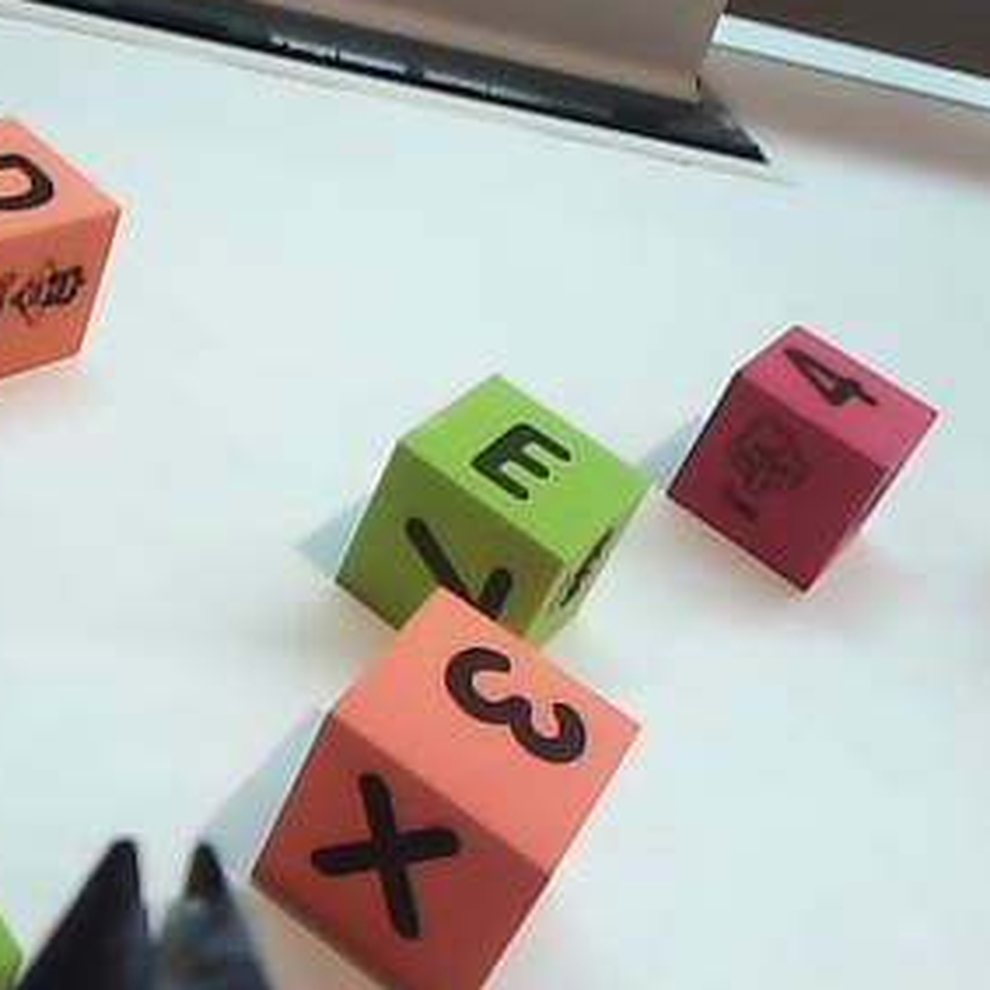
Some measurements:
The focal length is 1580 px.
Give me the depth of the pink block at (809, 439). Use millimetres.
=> 462 millimetres
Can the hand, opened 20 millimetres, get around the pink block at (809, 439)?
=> nope
